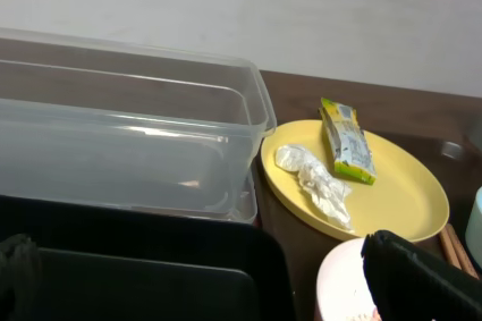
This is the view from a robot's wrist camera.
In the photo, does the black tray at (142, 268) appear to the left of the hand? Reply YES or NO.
YES
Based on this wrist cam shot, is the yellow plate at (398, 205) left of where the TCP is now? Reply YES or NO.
NO
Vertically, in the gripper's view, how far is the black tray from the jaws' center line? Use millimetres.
Down by 146 mm
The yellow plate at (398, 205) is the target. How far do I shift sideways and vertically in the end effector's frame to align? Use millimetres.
Right by 201 mm, then down by 165 mm
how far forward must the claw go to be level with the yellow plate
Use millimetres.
223 mm
